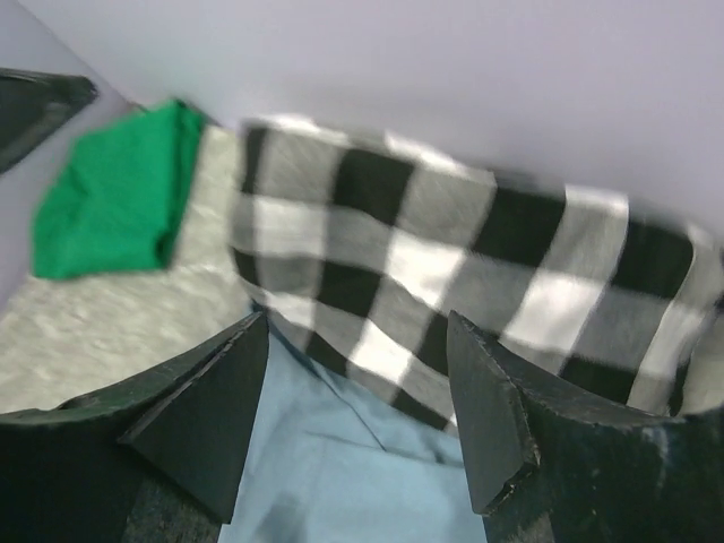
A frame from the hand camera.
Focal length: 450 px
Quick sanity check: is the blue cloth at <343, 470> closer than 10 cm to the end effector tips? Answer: No
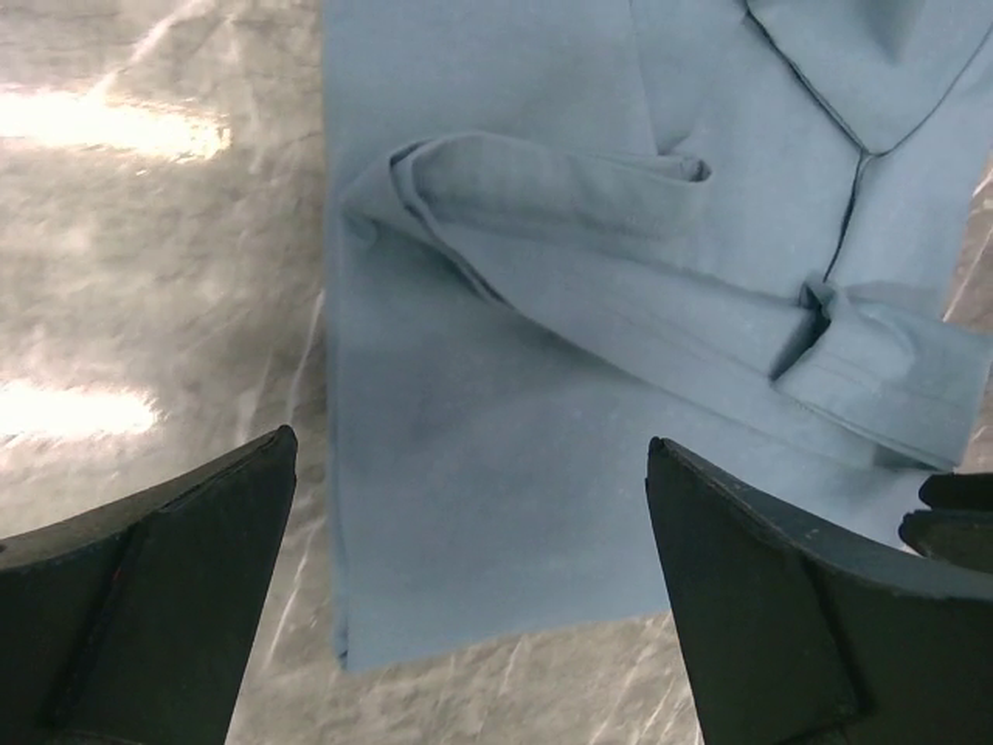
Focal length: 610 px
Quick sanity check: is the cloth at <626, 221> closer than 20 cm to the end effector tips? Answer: Yes
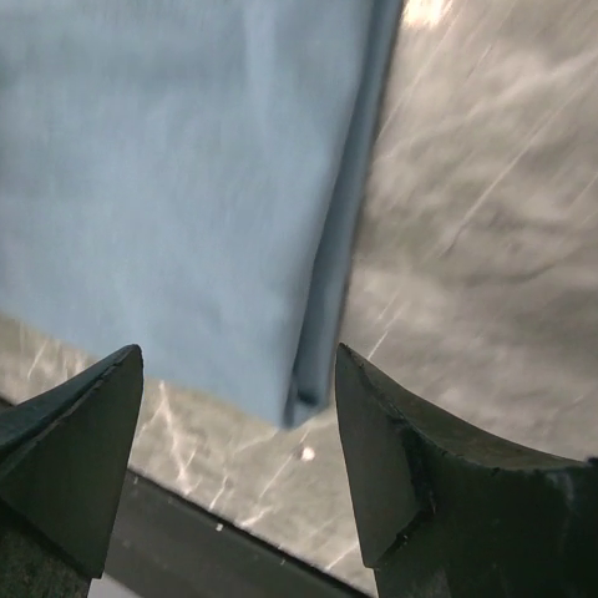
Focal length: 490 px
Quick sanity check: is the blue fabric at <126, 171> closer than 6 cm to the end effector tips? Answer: No
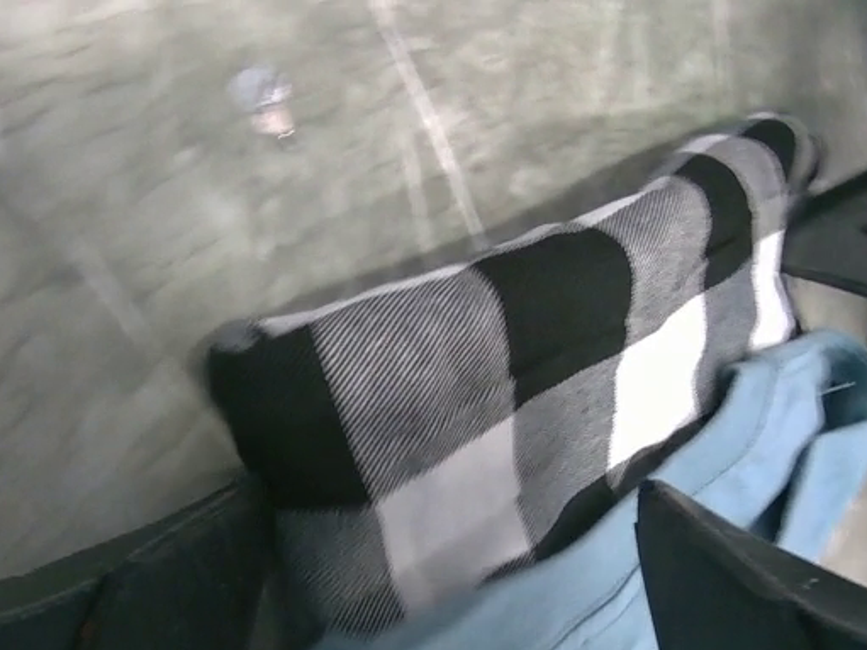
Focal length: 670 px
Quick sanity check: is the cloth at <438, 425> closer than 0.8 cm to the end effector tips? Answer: No
